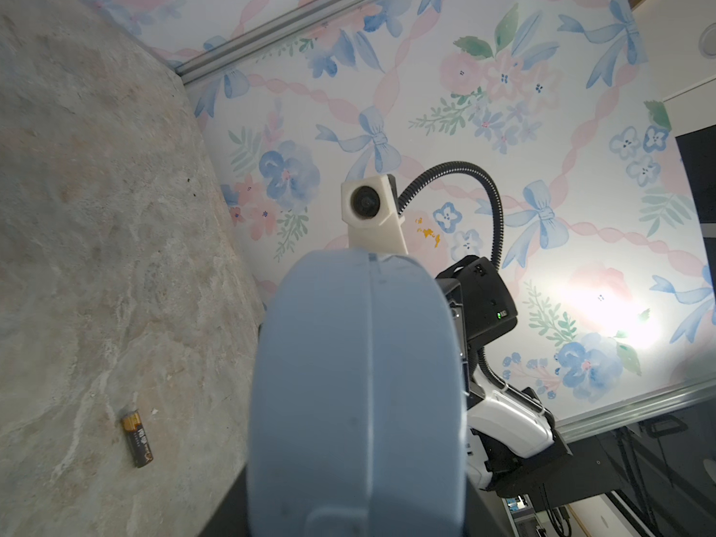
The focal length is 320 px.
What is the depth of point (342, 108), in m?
0.743
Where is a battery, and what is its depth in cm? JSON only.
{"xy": [139, 447], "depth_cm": 31.7}
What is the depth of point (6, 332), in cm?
25.0
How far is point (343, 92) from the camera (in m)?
0.740
